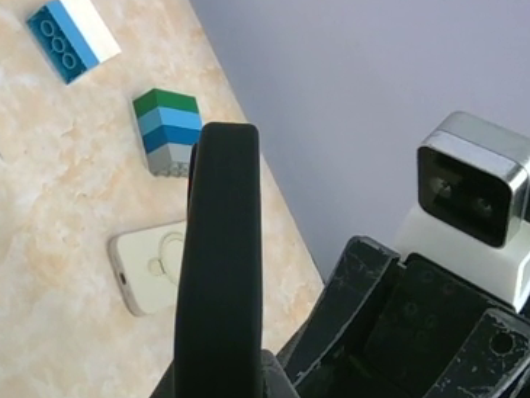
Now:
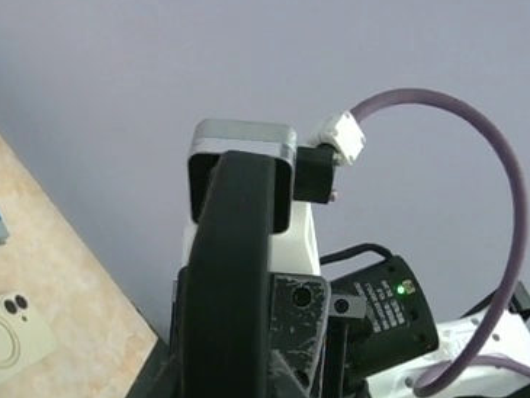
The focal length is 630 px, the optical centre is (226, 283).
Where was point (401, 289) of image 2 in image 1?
out of view
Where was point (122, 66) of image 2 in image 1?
[354, 11]
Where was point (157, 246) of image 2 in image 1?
[347, 202]
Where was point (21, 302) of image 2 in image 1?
hidden
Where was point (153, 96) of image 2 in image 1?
[379, 48]
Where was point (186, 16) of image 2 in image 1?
out of view
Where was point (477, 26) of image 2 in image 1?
out of view
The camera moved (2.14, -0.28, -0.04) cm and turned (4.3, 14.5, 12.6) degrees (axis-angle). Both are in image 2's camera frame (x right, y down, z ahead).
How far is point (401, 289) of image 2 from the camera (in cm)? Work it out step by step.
Match in image 1: out of view, so can't triangulate
Estimated depth ≈ 32.9 cm
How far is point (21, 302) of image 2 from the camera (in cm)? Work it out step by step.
Match in image 1: hidden, so can't triangulate
Estimated depth ≈ 63.3 cm
